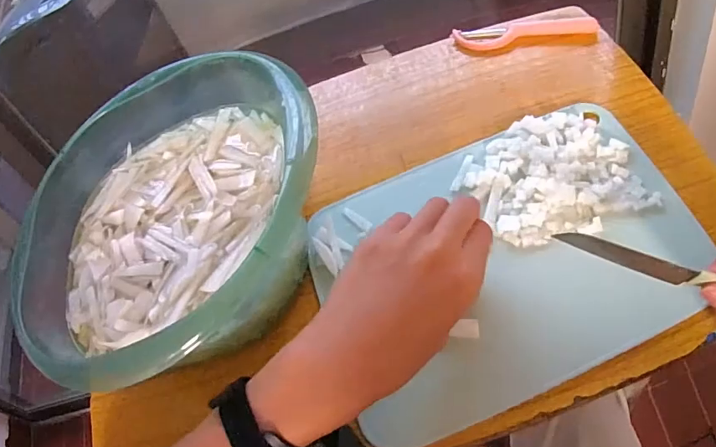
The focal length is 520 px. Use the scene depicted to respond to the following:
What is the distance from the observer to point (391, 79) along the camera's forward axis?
1.709 feet

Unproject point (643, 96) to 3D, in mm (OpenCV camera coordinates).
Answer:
(262, -124, 419)

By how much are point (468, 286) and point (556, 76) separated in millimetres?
281

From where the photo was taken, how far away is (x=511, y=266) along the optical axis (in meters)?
0.362

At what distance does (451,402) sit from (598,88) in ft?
1.045

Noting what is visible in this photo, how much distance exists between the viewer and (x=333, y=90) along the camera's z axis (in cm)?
54.0

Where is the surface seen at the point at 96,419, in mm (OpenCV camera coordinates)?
(-248, 171, 408)

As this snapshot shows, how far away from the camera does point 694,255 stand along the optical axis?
31.8 cm

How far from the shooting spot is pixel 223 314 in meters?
0.324

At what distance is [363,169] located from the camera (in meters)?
0.462

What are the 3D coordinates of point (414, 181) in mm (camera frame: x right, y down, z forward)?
(48, -36, 436)

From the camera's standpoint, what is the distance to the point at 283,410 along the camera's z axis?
0.881 ft

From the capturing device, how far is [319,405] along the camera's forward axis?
26.9 cm

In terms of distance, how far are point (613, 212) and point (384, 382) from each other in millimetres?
220

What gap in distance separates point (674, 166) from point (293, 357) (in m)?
0.332

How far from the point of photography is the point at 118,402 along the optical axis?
410 millimetres

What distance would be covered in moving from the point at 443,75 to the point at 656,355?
33.7 centimetres
